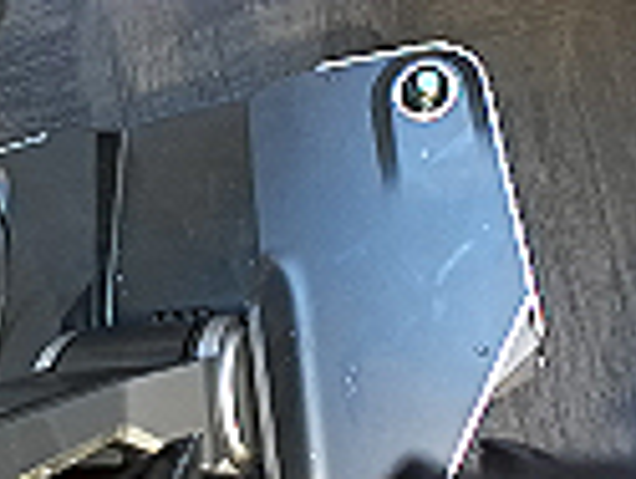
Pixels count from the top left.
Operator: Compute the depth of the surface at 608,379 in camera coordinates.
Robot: Estimated at 66.0 centimeters.
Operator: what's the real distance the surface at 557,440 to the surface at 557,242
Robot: Estimated: 28.2 centimeters.
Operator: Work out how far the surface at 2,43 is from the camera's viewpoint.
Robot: It's about 85.4 centimeters away.
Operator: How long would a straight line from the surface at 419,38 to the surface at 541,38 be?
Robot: Approximately 17.6 centimeters.
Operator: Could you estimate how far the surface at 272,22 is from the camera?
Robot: Depth: 76.8 centimeters.
